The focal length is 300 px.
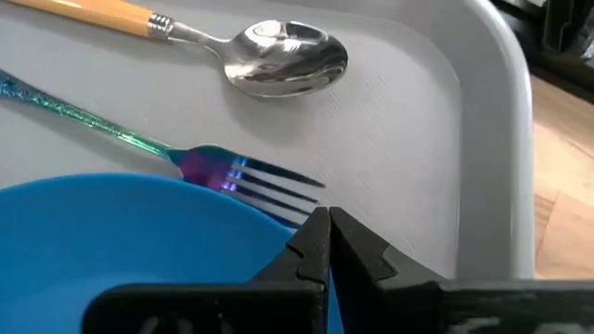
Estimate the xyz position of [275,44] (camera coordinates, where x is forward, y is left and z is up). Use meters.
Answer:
(0.145, 0.013, 0.059)

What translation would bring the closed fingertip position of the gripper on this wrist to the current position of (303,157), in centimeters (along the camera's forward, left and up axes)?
(3.9, 1.0, 2.3)

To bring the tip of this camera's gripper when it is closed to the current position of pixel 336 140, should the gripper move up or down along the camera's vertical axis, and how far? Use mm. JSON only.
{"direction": "up", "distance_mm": 32}

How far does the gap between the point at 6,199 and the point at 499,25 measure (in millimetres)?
228

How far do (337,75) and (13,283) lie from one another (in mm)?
168

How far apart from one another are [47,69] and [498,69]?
221 mm

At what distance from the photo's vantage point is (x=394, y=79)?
15.9 cm

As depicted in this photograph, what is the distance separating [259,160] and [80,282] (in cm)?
9.4

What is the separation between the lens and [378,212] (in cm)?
14.5

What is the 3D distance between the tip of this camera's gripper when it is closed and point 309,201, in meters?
0.036

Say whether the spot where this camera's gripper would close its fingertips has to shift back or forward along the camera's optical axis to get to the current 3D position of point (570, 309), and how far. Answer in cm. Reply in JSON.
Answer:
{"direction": "back", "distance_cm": 7.4}

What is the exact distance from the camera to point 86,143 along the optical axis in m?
0.144

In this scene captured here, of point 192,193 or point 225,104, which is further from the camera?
point 225,104

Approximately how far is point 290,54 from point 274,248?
9.0cm

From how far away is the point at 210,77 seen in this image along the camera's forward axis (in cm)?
15.4

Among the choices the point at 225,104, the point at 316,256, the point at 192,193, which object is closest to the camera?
the point at 316,256

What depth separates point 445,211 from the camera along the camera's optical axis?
0.482ft

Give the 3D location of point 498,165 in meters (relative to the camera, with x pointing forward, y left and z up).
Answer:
(0.136, -0.089, 0.001)

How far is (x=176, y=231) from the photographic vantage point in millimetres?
130

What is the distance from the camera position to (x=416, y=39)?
6.36 inches

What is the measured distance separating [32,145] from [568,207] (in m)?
0.266

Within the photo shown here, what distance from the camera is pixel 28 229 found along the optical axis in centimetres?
12.5

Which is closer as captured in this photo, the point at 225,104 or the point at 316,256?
the point at 316,256

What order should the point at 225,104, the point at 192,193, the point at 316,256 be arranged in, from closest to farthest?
the point at 316,256 → the point at 192,193 → the point at 225,104

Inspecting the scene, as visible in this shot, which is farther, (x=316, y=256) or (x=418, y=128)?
(x=418, y=128)

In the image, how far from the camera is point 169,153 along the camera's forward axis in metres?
0.143

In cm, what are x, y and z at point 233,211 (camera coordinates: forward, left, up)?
(12.8, 2.9, -1.9)
